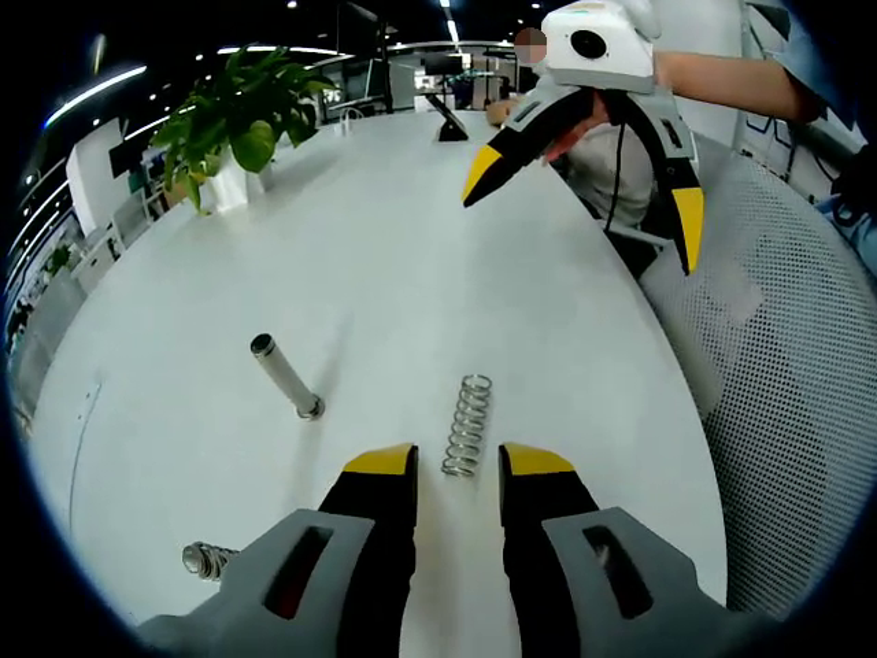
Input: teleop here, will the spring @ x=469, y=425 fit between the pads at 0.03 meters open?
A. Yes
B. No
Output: A. Yes
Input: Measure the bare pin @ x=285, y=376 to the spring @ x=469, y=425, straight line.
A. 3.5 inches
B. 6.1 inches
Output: A. 3.5 inches
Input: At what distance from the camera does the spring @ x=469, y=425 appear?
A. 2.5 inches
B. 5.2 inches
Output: B. 5.2 inches
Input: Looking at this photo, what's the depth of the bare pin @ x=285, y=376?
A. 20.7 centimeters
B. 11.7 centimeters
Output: B. 11.7 centimeters
